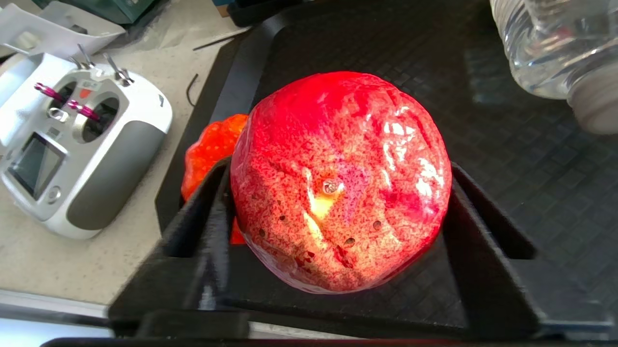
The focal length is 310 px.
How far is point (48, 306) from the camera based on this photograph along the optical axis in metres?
0.27

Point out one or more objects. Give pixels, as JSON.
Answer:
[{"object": "pale counter", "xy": [49, 260]}, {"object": "black tray", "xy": [507, 145]}]

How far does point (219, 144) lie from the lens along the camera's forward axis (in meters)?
0.20

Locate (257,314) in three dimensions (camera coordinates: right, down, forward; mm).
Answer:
(-34, 89, 198)

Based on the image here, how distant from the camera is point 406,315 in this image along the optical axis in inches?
6.71

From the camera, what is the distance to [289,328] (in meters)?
0.19

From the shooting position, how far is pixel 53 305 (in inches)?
10.65

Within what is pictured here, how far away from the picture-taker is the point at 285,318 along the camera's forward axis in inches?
7.56

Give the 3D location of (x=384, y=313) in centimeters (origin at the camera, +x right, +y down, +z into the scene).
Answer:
(4.1, 7.8, 17.4)

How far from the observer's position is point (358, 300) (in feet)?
0.60

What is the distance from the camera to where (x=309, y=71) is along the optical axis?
0.975 feet
